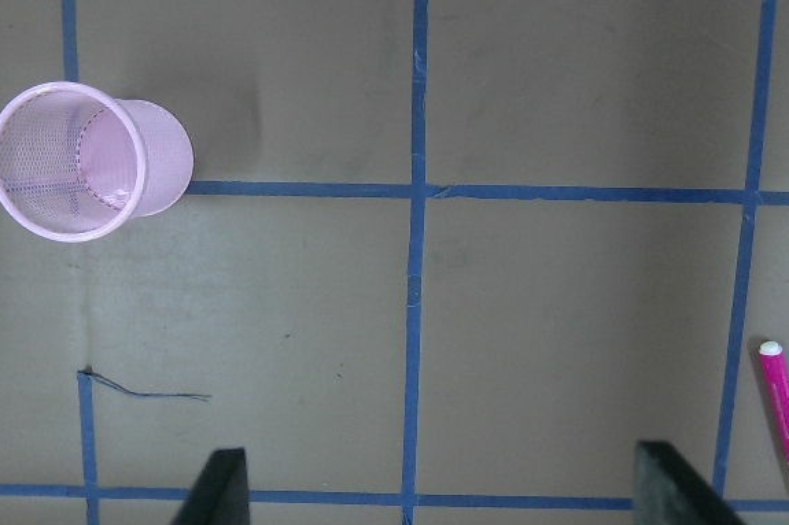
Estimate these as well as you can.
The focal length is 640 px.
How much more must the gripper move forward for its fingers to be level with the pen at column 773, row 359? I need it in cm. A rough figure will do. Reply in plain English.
Along where the gripper points, the separation between its tips and the pen at column 773, row 359 is 30 cm.
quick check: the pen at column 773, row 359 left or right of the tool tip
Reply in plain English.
With respect to the fingers, the pen at column 773, row 359 is located on the right.
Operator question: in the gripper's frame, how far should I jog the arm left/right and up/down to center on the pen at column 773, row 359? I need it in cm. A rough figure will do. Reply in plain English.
The alignment correction needed for the pen at column 773, row 359 in the gripper frame is 27 cm right and 7 cm down.
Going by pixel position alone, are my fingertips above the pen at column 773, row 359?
No.
